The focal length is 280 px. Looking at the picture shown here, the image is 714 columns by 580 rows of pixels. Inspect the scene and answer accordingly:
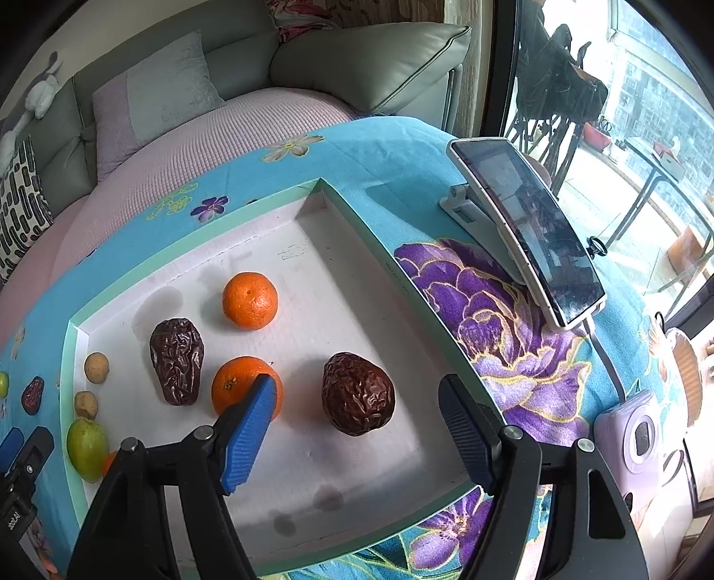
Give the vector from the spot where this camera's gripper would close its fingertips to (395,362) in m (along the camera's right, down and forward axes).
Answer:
(0.022, -0.005, 0.023)

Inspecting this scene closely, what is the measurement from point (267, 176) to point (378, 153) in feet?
0.42

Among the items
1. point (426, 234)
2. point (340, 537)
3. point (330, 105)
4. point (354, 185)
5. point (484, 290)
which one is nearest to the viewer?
point (340, 537)

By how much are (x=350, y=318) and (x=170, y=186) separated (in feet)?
1.23

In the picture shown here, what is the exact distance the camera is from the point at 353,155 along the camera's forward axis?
27.6 cm

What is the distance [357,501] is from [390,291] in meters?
0.12

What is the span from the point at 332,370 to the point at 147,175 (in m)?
0.50

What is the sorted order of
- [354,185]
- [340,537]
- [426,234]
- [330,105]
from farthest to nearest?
[330,105], [354,185], [426,234], [340,537]

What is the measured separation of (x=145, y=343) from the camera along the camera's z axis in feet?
0.56

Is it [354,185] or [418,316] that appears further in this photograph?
[354,185]

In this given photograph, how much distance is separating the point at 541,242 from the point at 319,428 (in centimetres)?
18.5

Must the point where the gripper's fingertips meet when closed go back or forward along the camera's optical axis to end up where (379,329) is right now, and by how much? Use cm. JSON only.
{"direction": "forward", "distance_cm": 3.5}

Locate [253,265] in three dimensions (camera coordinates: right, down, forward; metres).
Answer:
(-0.078, -0.032, 0.200)

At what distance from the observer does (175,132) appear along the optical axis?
44.0 centimetres

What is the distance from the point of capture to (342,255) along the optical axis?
196 mm

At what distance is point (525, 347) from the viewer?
0.477ft

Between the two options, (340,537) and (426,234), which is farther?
(426,234)

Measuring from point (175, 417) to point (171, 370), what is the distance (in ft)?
0.12

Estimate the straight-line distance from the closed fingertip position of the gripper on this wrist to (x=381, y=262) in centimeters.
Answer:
7.8

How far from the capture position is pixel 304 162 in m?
0.28

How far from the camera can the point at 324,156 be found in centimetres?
28.0

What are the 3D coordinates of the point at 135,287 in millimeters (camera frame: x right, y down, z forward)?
(-196, -18, 185)

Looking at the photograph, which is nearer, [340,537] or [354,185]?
[340,537]

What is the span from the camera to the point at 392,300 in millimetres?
171

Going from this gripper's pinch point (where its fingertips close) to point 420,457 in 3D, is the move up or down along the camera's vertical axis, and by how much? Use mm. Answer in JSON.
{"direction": "down", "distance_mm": 42}

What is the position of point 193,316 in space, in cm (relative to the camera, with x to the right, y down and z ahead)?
(-12.2, 0.7, 18.0)

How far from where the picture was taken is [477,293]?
166mm
